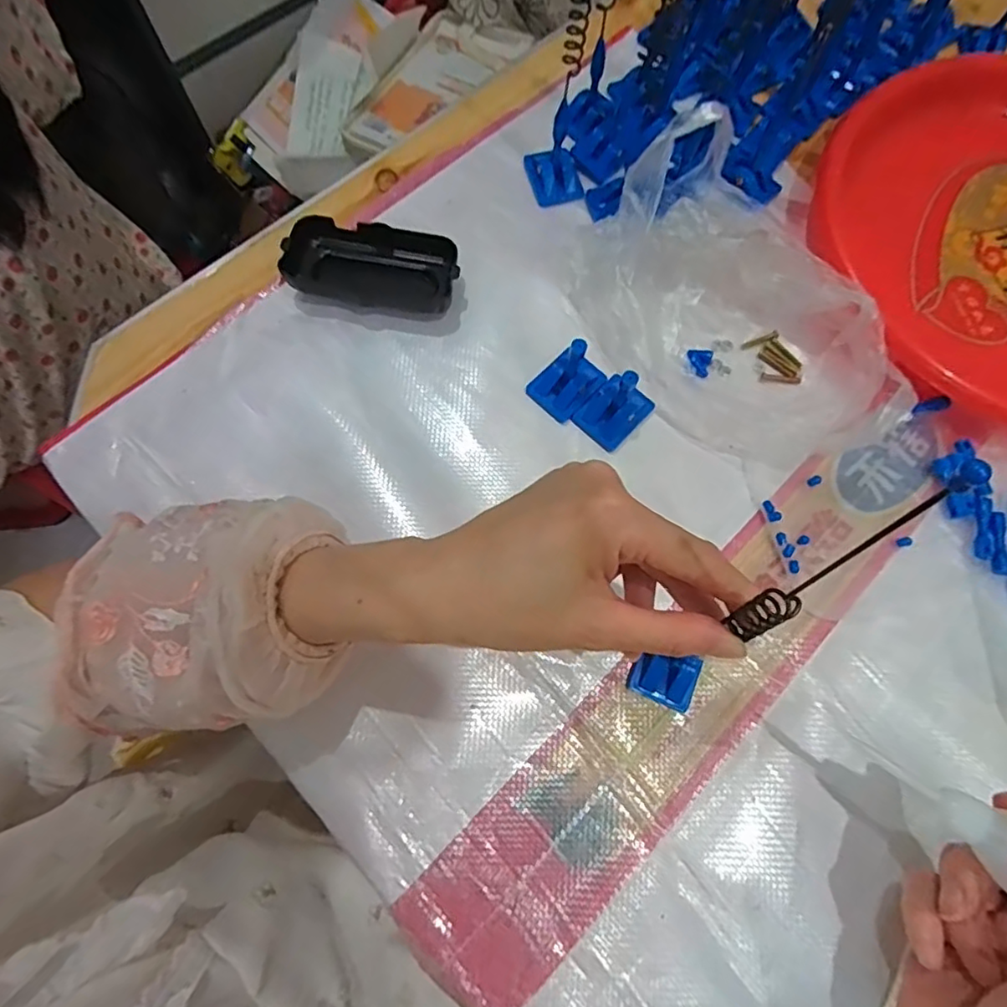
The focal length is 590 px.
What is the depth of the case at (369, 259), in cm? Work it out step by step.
Edge pixels: (281, 247), (458, 278)
Real span: about 11.9 cm
Span in the image = sqrt((458 - 281)^2 + (278 - 247)^2) = 180 px
Depth = focal length * real span / span in the image = 590 * 11.9 / 180 = 39.0 cm
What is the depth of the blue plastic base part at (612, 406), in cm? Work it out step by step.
Edge pixels: (637, 374), (583, 431)
Real span: about 4.8 cm
Span in the image = sqrt((637 - 583)^2 + (431 - 374)^2) = 79 px
Depth = focal length * real span / span in the image = 590 * 4.8 / 79 = 35.8 cm
